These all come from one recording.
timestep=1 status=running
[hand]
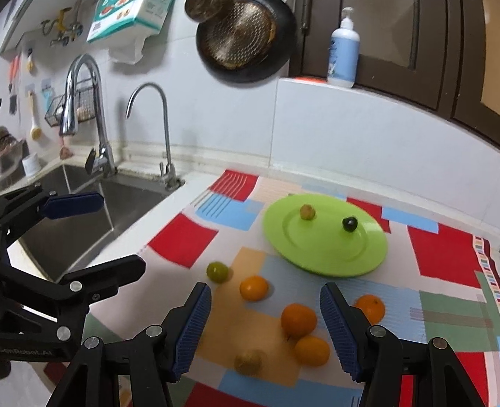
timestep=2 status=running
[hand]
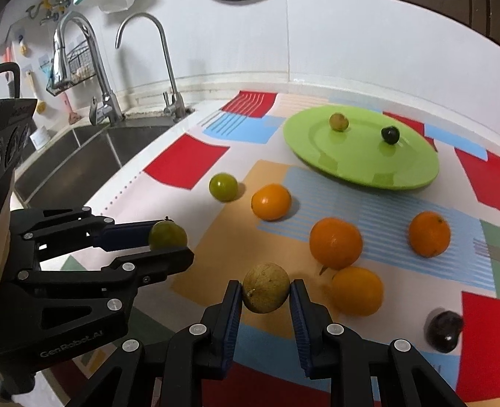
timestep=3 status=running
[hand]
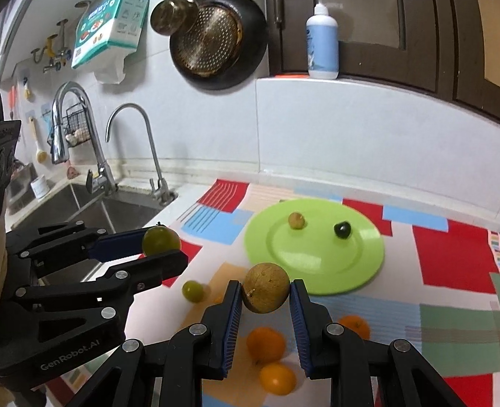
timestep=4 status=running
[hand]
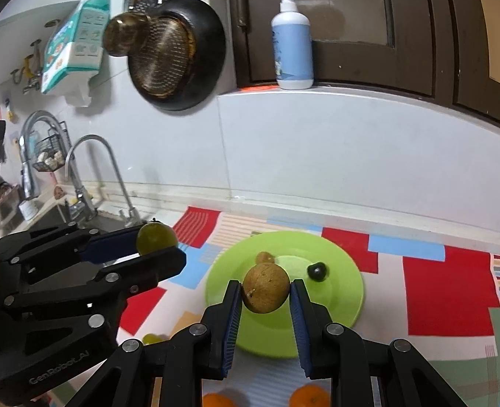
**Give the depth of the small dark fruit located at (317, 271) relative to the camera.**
It's about 29.7 centimetres away.

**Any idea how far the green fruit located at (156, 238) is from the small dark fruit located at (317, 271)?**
About 23.7 centimetres, straight-line.

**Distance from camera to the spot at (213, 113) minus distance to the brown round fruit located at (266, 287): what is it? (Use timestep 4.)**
Looks like 27.7 centimetres.

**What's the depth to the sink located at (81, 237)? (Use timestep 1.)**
I'd say 57.2 centimetres.

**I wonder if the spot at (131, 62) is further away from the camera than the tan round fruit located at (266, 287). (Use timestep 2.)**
Yes

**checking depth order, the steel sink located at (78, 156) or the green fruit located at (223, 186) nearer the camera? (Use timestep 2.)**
That's the green fruit.

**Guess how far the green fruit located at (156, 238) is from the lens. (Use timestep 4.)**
Estimated at 13.1 centimetres.

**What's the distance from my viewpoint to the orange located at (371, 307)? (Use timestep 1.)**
It's roughly 21.7 centimetres from the lens.

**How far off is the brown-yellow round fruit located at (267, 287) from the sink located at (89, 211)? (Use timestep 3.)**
Just about 69.1 centimetres.

